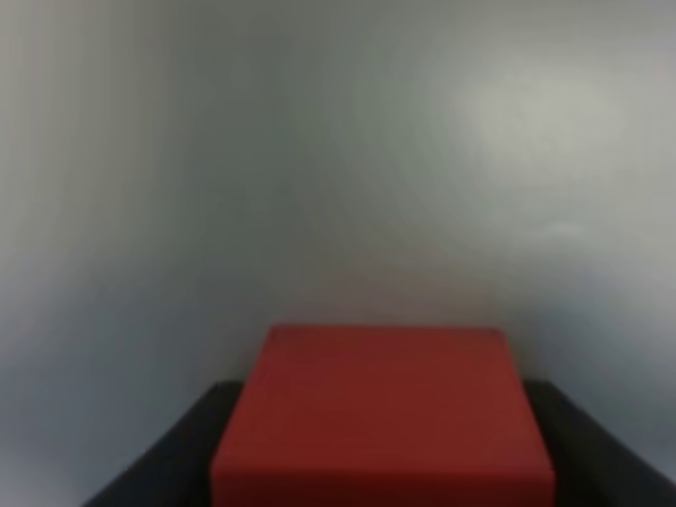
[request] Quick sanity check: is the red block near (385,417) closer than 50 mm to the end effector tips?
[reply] Yes.
